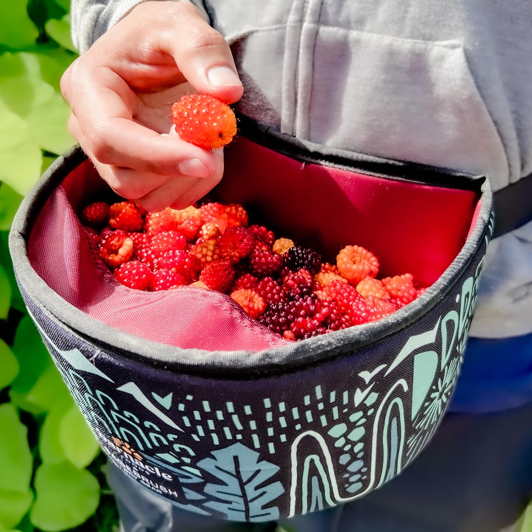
What's the depth of the pile of berries in this frame in millimeters? Number only.
=> 410
From the viewpoint of this shot, is the ripe blackberry at (303,259) under 200 mm away?
=> no
I need to know: is the spot at pixel (463,107) nearer the camera than the spot at pixel (4,391) is?
=> yes
Depth to the red raspberry at (204,121), please. Report lengths in millimeters. Number only.
=> 321
